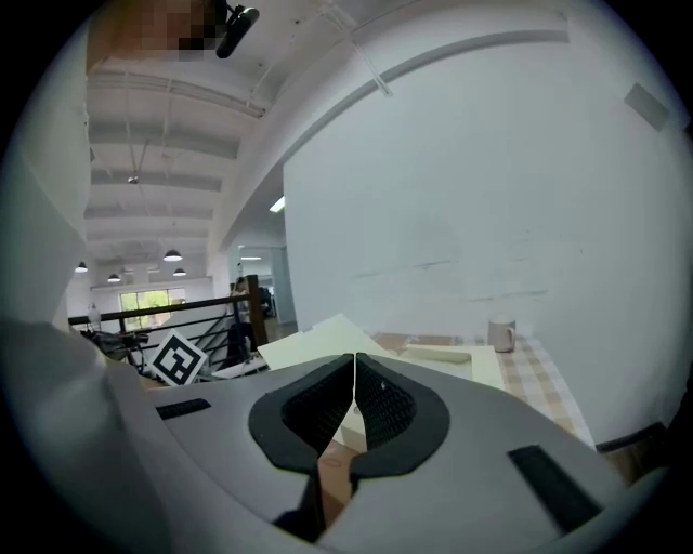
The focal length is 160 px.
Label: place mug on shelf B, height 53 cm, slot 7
I'm trying to figure out if the spot seen at [439, 358] or pixel [253, 163] is closer to the camera. Which? The spot seen at [439, 358].
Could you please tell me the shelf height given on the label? 53 cm
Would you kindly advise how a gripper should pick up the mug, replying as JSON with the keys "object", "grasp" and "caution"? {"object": "mug", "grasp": "hold it gently by the handle or around its sides", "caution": "keep it upright in case it contains liquid"}
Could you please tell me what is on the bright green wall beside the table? The wall beside the table is actually white, with a few faint scuff marks on it.
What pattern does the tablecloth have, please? A checked pattern
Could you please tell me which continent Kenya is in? Kenya is in Africa.
Pixel [266, 231] from the spot seen at [439, 358], distance? Give it in meters. 4.97 m.
